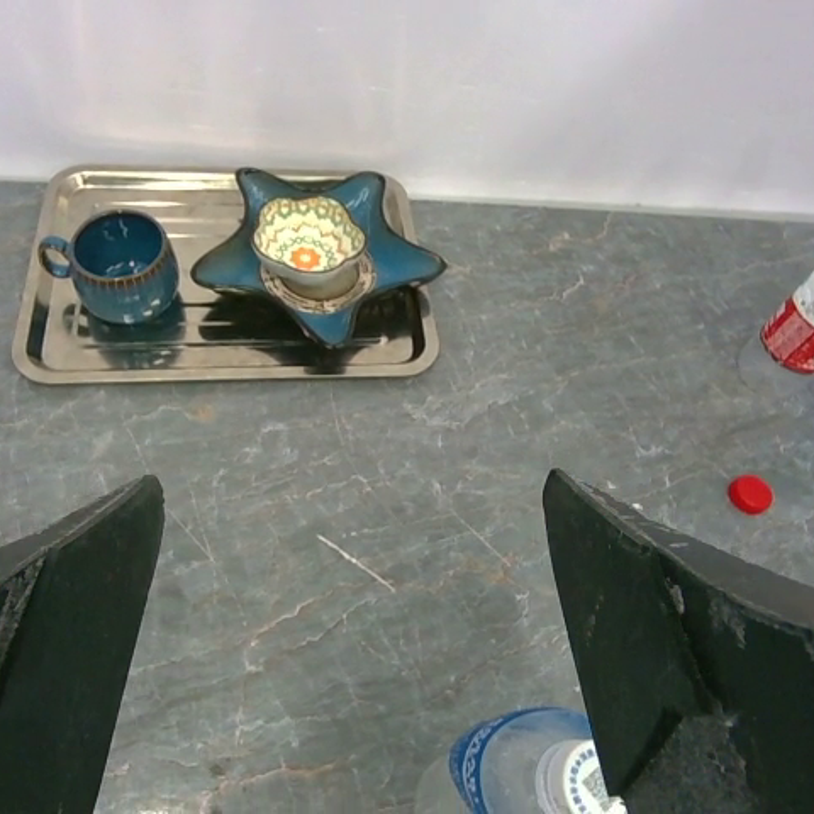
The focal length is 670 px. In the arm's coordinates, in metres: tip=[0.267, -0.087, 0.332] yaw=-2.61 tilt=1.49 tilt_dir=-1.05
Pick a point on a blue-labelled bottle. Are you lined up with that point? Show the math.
Blue-labelled bottle: pixel (529, 772)
Spot straight below the gripper: (291, 733)
Offset right in the image ≈ 0.080 m
Offset up in the image ≈ -0.041 m
Image right, in the arm's axes = (cos(yaw), sin(yaw)) = (cos(-2.61), sin(-2.61)) = (-0.862, -0.507)
Image up, in the arm's axes = (-sin(yaw), cos(yaw)) = (0.507, -0.862)
Move = offset right × image right + offset up × image up = 0.080 × (-0.862, -0.507) + (-0.041) × (0.507, -0.862) = (-0.090, -0.005) m
Target = tip + move = (0.267, -0.087) + (-0.090, -0.005) = (0.177, -0.092) m
Distance to move = √((-0.090)² + (-0.005)²) = 0.090 m
Lined up (within 0.02 m)? 0.090 ≥ 0.02, so no
